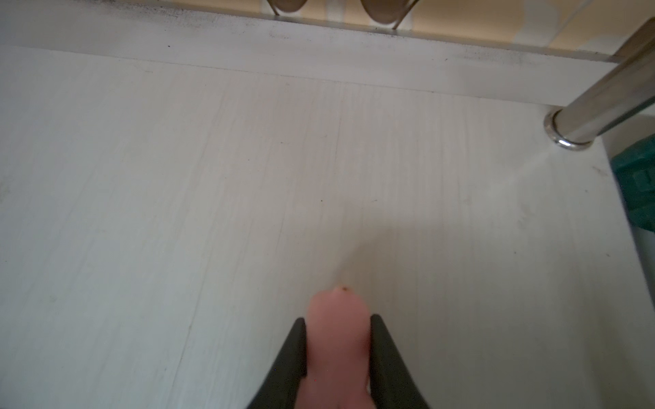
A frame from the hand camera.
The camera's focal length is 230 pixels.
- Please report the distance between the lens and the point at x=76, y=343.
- 11.3 centimeters
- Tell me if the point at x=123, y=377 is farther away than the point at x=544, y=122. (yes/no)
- no
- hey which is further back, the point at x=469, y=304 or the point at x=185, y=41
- the point at x=185, y=41
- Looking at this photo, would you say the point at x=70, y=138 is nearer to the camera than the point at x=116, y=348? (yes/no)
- no
